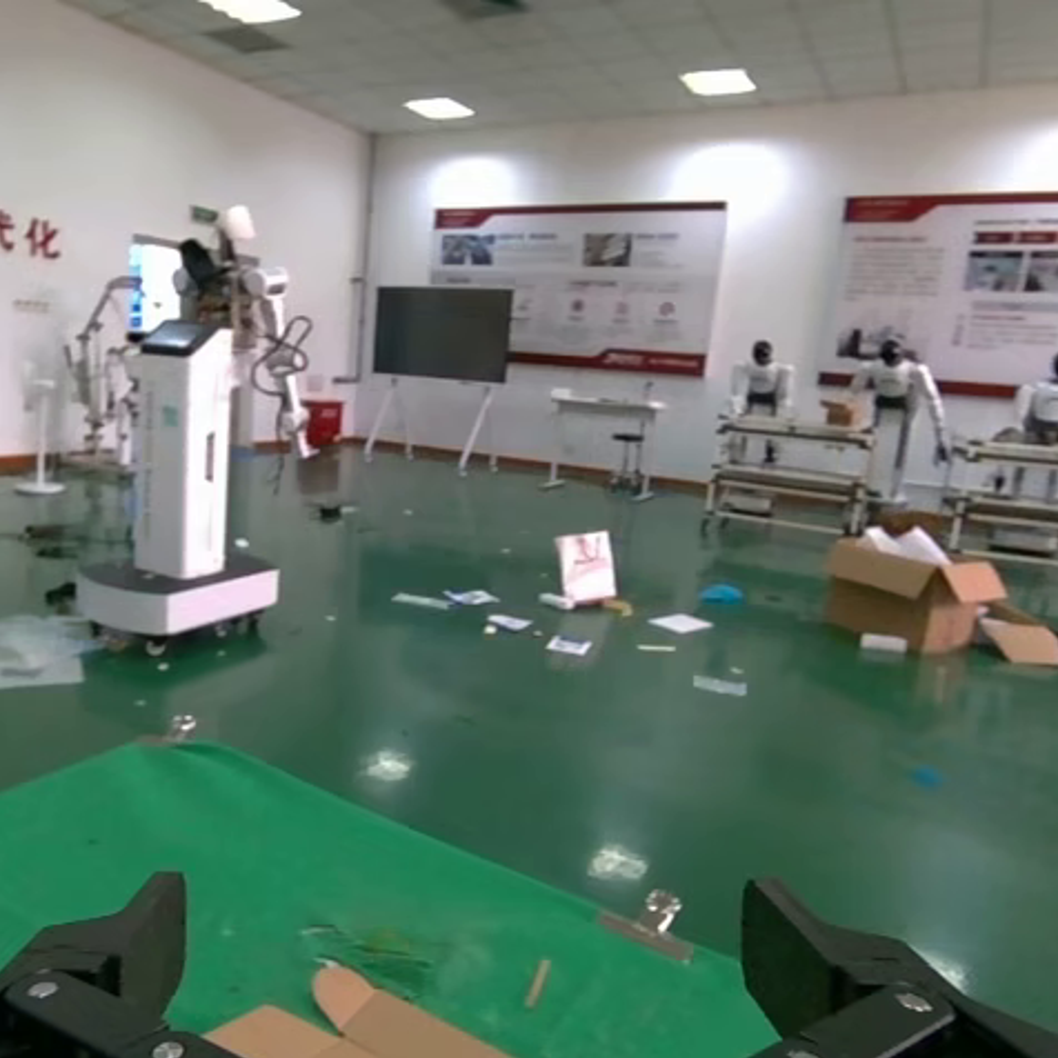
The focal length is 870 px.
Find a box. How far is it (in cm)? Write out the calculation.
Location: (890, 594)
Edge pixels: (906, 639), (919, 562)
Span in the image = sqrt((919 - 906)^2 + (639 - 562)^2) = 78 px
Physical span: about 34.5 cm
Depth = focal length * physical span / span in the image = 870 * 34.5 / 78 = 384.8 cm
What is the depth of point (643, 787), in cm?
247.0
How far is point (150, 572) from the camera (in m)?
3.239
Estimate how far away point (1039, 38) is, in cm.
560.1
